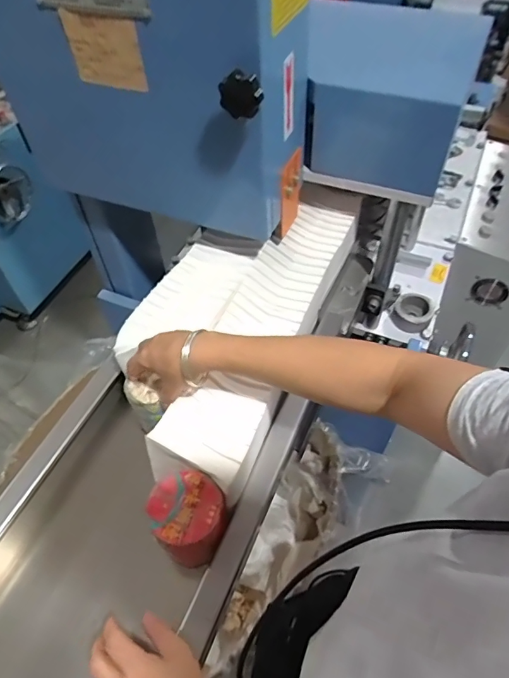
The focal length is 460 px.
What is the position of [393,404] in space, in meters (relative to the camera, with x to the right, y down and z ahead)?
(0.134, 0.064, 0.447)

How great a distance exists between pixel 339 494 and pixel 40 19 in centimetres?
83.0

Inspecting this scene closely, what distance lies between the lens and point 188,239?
1120mm

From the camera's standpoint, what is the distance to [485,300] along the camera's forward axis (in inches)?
47.74

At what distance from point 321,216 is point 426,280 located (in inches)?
14.23

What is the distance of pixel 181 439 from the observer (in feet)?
1.787

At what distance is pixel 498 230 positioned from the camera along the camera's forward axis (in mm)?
1140

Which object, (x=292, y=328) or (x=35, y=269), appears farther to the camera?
(x=35, y=269)

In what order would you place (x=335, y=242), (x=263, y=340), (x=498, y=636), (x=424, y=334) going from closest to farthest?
(x=498, y=636) → (x=263, y=340) → (x=335, y=242) → (x=424, y=334)

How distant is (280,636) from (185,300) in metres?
0.442

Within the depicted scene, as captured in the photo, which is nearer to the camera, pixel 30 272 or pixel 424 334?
pixel 424 334

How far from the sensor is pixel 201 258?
2.434ft

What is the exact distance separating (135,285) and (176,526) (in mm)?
582

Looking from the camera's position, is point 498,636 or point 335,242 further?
point 335,242

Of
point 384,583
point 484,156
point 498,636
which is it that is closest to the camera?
point 498,636

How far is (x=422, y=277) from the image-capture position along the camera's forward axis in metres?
1.044

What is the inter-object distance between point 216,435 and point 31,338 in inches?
65.52

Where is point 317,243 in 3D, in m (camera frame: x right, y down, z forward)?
(0.102, -0.153, 0.746)

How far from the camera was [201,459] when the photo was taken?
52.8cm

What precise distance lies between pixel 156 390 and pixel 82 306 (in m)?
1.390

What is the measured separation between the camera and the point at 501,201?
118.4 cm

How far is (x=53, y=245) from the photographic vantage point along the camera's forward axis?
1685 millimetres

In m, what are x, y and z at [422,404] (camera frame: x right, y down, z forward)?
(0.153, 0.060, 0.424)
